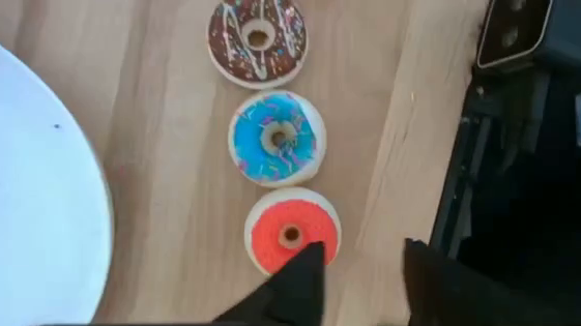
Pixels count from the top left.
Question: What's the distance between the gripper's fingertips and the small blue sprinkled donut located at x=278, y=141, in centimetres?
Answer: I estimate 8.2cm.

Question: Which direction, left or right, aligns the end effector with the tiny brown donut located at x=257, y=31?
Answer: Hmm, left.

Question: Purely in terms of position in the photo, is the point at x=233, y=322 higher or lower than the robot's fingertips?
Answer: The point at x=233, y=322 is lower in the photo.

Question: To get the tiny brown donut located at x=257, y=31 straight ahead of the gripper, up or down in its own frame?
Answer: Move the gripper up.

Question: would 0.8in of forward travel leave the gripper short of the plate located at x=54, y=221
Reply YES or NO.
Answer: YES

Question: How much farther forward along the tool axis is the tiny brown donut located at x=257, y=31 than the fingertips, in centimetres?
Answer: It's 8.4cm.

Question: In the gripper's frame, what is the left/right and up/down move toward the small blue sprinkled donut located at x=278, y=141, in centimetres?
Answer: Move 3.6cm left and 2.0cm up.

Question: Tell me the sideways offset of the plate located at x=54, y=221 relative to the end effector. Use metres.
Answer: 0.140m left or so.

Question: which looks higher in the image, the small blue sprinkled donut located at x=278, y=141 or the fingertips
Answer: In the image, the small blue sprinkled donut located at x=278, y=141 appears higher than the fingertips.

